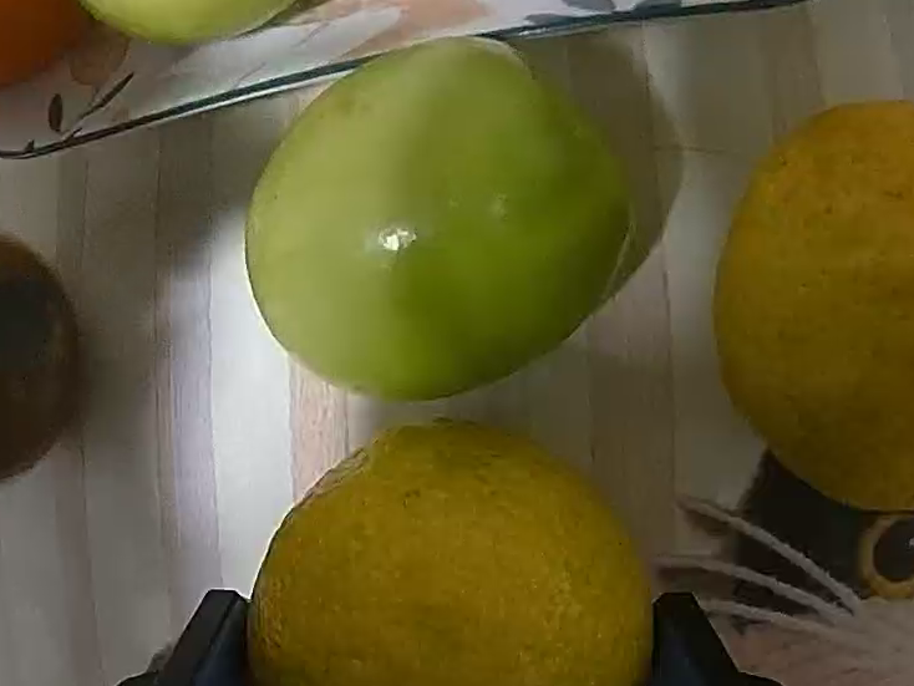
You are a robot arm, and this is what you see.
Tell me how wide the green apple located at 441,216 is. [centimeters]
Probably around 5.5 centimeters.
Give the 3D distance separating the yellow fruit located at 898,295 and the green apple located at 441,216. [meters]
Around 0.057 meters, point to point.
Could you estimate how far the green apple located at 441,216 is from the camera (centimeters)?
9.7 centimeters or so.
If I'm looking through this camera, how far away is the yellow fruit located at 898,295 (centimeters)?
The camera is 7.3 centimeters from the yellow fruit located at 898,295.
